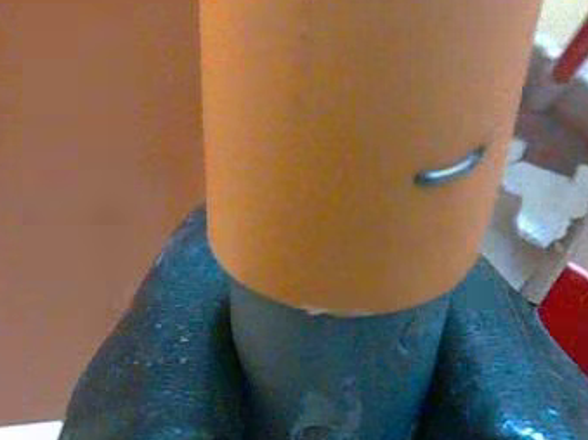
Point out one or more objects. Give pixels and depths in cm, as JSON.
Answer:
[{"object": "orange grip", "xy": [375, 23], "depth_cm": 5.3}]

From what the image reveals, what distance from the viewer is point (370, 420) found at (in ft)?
0.220

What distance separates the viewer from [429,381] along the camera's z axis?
0.228ft

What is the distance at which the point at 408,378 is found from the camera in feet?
0.215

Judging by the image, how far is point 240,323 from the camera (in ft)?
0.213

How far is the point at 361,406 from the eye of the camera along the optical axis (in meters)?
0.065

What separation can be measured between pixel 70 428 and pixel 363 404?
26mm

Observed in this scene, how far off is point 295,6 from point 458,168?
0.018m

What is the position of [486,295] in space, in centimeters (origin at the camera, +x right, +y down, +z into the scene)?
(1.9, 0.8, 7.2)

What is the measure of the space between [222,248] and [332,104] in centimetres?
1.6

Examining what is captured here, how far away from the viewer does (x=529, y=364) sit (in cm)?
6.5

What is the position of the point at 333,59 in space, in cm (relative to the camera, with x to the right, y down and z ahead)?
(0.3, -1.2, 5.5)

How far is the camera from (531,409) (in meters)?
0.062

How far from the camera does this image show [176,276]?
0.234 feet

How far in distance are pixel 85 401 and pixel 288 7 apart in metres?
0.038
